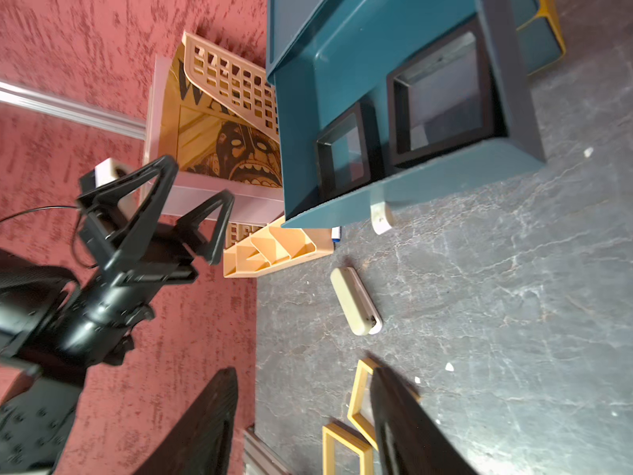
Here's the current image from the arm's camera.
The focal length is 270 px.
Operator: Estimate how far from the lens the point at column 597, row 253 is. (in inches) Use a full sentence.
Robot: Measured from the camera, the point at column 597, row 253 is 9.5 inches away.
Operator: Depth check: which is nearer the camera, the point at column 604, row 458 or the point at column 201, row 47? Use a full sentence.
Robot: The point at column 604, row 458 and the point at column 201, row 47 differ in depth, and the closer of them is the point at column 604, row 458.
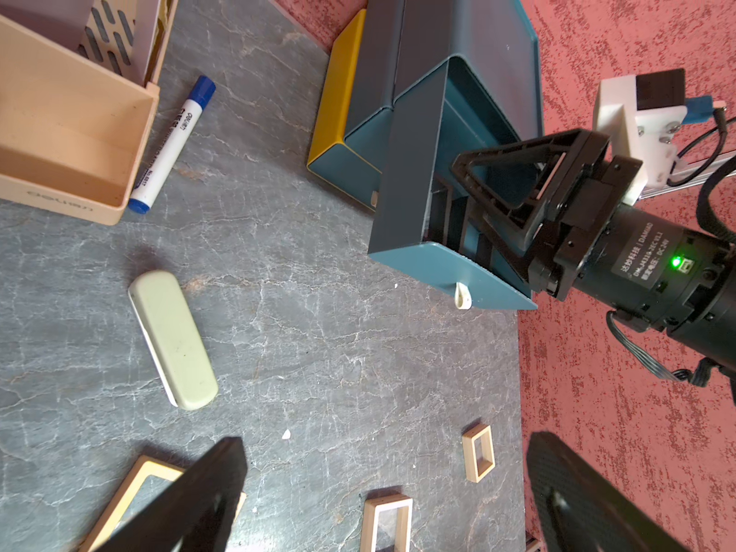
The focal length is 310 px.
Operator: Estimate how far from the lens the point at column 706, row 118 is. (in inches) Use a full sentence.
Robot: Measured from the camera, the point at column 706, row 118 is 7.3 inches away.
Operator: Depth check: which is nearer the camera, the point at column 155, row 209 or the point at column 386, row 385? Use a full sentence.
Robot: The point at column 155, row 209 and the point at column 386, row 385 differ in depth, and the closer of them is the point at column 155, row 209.
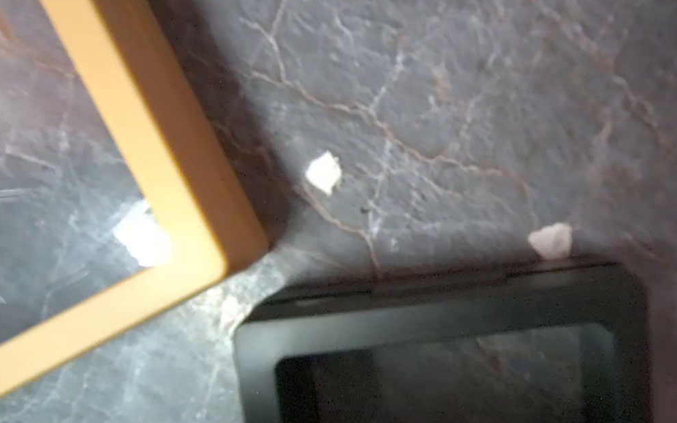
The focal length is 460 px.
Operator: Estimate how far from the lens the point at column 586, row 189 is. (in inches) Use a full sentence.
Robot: Measured from the camera, the point at column 586, row 189 is 3.3 inches away.
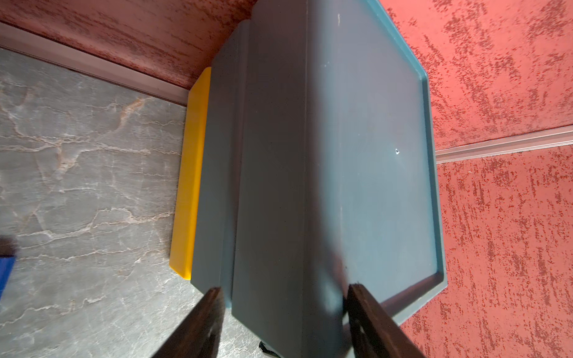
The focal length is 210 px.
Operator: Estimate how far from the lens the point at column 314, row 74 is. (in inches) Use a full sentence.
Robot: Measured from the camera, the point at column 314, row 74 is 3.9 inches away.
